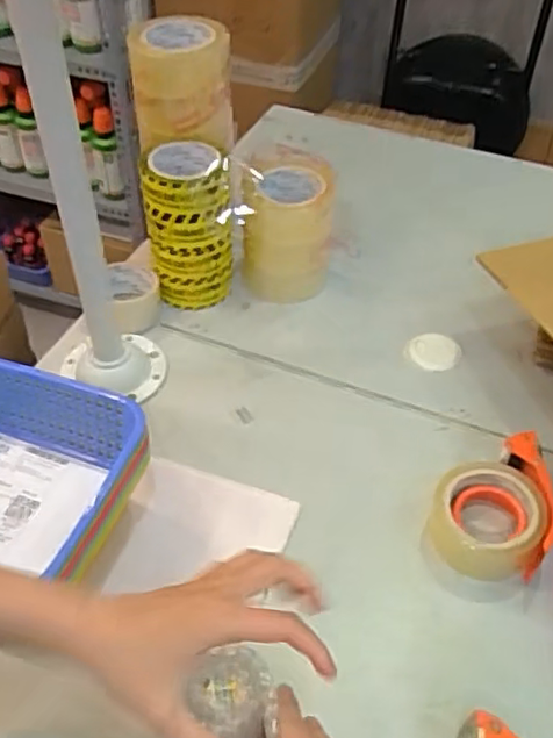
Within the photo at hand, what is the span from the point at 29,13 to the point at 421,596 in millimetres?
627

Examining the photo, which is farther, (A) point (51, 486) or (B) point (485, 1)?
(B) point (485, 1)

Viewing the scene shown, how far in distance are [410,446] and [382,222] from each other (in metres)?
0.408

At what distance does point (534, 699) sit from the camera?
629 millimetres

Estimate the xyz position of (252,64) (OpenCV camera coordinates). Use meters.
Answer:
(-0.046, -0.589, 1.454)

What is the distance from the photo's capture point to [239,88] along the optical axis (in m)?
1.495

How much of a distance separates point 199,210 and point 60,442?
1.020 feet

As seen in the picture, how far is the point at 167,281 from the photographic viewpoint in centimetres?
94.6

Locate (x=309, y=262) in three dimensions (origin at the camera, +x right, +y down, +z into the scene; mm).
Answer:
(42, -135, 943)

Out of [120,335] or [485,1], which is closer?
[120,335]

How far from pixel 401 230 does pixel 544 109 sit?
31.07 inches

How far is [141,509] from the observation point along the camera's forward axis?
0.753 metres

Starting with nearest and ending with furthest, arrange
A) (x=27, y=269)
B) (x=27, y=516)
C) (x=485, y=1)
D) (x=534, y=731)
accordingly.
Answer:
1. (x=534, y=731)
2. (x=27, y=516)
3. (x=485, y=1)
4. (x=27, y=269)

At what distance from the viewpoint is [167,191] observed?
852 millimetres

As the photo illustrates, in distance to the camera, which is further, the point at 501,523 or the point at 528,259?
the point at 528,259

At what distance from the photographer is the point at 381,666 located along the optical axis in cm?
64.2

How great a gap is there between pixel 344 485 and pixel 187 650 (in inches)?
15.86

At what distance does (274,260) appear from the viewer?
0.954 metres

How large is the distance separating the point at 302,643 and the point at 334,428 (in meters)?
0.431

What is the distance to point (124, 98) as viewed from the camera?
4.743 ft

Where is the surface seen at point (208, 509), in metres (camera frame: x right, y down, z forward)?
(-0.071, 0.146, 0.758)

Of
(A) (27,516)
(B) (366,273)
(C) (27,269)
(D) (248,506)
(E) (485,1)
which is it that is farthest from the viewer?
(C) (27,269)

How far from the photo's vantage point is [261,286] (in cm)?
98.3
